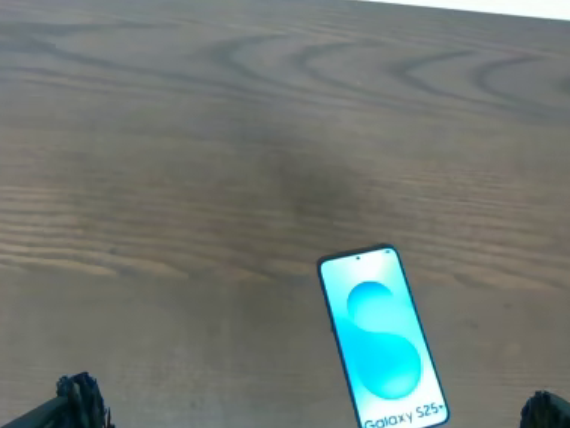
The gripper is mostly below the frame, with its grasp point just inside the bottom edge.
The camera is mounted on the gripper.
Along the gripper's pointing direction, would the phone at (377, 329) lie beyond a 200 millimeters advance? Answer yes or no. yes
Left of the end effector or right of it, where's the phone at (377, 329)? right
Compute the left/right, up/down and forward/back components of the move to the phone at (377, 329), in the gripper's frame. right: 56 millimeters, down: 177 millimeters, forward: 277 millimeters
